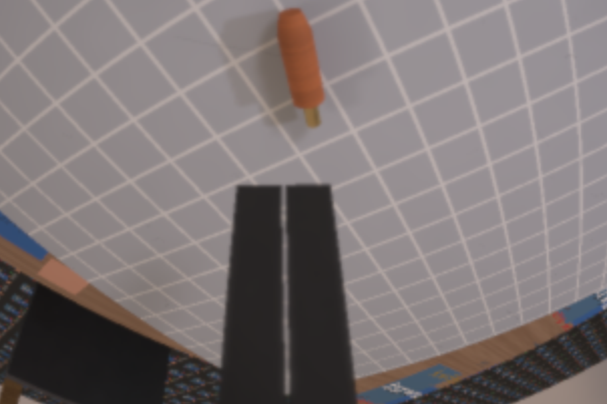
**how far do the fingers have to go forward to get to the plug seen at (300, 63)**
Close to 2.0 inches.

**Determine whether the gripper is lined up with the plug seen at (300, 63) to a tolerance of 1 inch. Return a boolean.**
true

